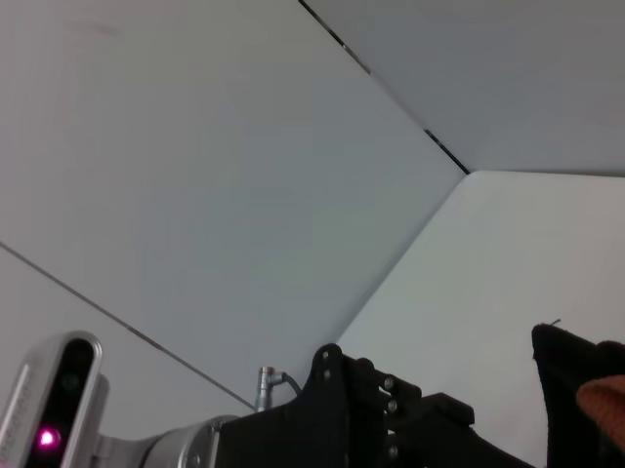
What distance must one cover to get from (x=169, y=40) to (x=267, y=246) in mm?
243

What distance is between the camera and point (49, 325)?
0.599 m

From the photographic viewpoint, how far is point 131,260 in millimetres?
622

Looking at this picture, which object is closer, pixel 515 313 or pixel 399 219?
pixel 515 313

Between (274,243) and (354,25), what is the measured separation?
0.841 feet

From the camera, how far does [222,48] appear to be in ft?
2.058

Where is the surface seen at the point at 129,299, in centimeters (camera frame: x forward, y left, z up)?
(62.7, 20.0, -6.8)

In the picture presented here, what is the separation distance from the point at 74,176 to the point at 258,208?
0.633ft

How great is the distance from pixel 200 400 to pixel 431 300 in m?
0.284

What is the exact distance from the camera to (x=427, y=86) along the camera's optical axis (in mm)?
651

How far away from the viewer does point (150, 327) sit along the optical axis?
2.104 feet

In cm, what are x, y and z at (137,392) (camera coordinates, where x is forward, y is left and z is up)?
(64.6, 19.7, -17.0)

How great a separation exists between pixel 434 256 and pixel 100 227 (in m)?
0.373

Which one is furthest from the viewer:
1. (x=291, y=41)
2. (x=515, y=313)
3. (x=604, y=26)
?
(x=291, y=41)

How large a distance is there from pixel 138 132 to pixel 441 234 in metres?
0.369

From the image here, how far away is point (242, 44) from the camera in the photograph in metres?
0.635

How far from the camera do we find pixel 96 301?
61.3cm

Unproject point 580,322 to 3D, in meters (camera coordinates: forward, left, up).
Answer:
(0.469, -0.205, -0.068)

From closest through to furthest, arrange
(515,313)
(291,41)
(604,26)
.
(604,26), (515,313), (291,41)

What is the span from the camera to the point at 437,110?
68.6cm

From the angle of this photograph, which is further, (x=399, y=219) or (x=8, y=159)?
(x=399, y=219)

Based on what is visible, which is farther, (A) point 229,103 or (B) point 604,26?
(A) point 229,103

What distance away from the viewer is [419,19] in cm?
55.5
